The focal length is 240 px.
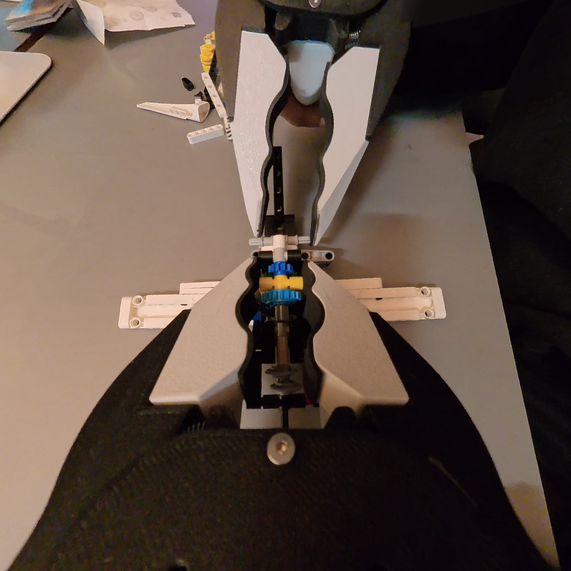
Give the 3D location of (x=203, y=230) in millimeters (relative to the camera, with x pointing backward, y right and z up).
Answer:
(-214, -73, 49)

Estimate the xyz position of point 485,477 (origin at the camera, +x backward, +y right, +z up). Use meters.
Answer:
(-0.049, 0.041, -0.040)

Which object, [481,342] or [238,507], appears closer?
[238,507]

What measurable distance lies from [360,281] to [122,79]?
1.284 feet

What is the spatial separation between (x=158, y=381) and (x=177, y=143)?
27.6cm

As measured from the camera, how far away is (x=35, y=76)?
304 mm

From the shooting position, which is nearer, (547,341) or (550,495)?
(547,341)

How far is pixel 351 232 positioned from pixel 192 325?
167 millimetres

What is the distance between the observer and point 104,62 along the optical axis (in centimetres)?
32.2

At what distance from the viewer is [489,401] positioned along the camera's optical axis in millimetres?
158

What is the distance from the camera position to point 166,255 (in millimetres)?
204

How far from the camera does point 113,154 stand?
25.3cm

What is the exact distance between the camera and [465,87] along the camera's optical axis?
0.845 feet

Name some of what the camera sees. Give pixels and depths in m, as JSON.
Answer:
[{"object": "toy-brick model", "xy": [279, 282], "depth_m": 0.130}, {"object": "grey bench", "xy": [92, 191], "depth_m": 0.233}]

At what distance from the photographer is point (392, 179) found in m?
0.24

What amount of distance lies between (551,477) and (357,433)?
27.5 cm

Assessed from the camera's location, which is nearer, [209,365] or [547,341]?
[209,365]

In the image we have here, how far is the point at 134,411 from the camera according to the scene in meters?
0.06
